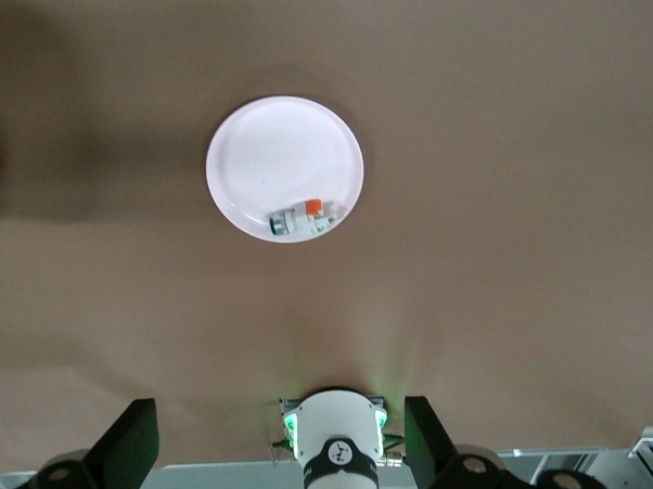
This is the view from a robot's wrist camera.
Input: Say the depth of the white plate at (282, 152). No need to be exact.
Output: 0.49 m
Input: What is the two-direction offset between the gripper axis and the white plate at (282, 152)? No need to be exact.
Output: 0.02 m to the left / 0.14 m up
